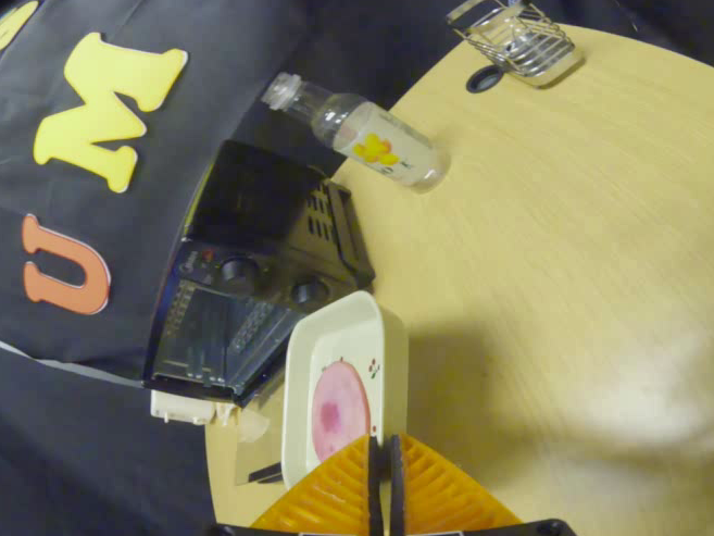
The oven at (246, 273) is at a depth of 28.8 centimetres.
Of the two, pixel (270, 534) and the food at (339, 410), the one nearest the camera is pixel (270, 534).
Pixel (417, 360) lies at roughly 27.9 centimetres from the camera.
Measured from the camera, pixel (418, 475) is 9.9 centimetres away.
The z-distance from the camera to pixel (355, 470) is 10.6 centimetres.
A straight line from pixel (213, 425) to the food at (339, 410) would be 70.9 centimetres long.
